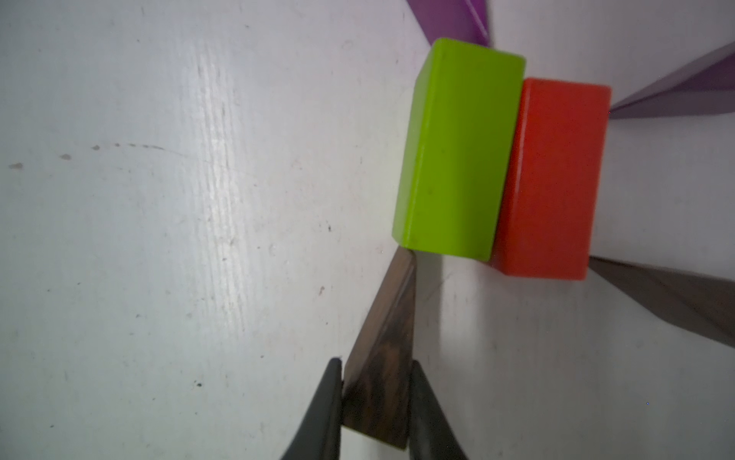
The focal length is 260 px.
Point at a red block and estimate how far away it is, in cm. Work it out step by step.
Pixel: (549, 197)
Edges: (507, 173), (597, 186)
Apparent size = √((597 - 507)² + (186 - 173)²) = 91 px
Actual size ≈ 3.1 cm
Depth = focal length · actual size / apparent size = 260 · 3.1 / 91 = 8.9 cm
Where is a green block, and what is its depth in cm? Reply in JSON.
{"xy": [471, 77], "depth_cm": 8.3}
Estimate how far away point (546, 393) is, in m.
0.12
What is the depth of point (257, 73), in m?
0.11
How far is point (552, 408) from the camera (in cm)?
12.5
